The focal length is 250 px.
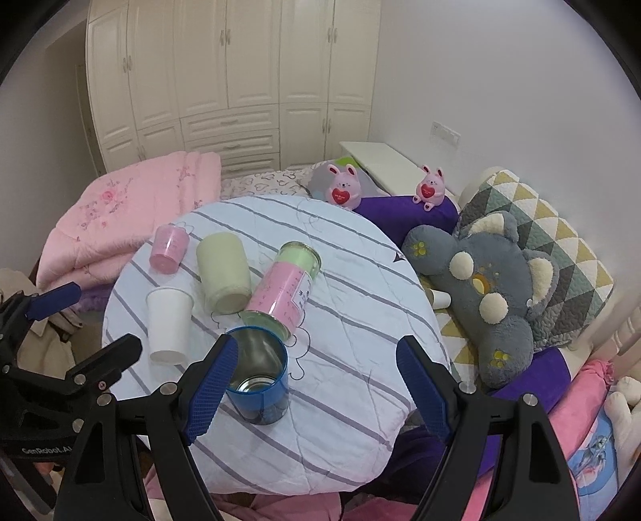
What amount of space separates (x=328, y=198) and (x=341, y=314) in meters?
0.51

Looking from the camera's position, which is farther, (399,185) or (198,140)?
(198,140)

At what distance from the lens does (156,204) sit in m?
0.87

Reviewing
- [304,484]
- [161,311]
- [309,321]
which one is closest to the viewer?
[304,484]

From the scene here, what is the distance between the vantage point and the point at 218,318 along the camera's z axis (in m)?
0.34

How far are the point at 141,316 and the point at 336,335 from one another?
30.7 cm

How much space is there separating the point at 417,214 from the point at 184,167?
47.83 inches

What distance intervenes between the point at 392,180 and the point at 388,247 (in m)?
0.93

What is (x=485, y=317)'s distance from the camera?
1.957ft

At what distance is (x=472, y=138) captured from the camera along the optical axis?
2.999 ft

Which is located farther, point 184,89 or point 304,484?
point 184,89

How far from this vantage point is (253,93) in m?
1.47

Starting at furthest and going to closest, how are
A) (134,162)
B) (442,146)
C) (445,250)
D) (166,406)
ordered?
1. (134,162)
2. (442,146)
3. (445,250)
4. (166,406)

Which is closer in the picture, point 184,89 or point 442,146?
point 442,146

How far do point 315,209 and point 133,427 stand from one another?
1.699ft

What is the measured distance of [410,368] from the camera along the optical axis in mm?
97

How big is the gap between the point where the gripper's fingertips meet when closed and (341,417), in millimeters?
175

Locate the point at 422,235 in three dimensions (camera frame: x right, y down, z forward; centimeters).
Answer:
(37.1, -13.8, 80.0)

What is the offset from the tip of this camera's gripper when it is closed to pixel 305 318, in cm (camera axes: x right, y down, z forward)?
(-1.5, 2.5, 21.3)

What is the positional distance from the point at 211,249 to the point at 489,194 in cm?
94.2

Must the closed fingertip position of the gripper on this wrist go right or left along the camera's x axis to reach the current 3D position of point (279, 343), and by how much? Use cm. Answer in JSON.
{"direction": "left", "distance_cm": 3.2}

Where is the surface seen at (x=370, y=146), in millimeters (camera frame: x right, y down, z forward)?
(404, -949, 1621)

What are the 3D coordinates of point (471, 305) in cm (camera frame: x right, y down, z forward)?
(48.4, 9.5, 65.4)

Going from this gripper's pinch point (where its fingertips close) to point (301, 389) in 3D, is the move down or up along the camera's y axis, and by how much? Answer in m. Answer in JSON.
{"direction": "down", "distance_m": 0.099}

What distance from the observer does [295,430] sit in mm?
235

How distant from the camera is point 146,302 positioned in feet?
0.91

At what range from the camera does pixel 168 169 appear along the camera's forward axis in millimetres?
1106
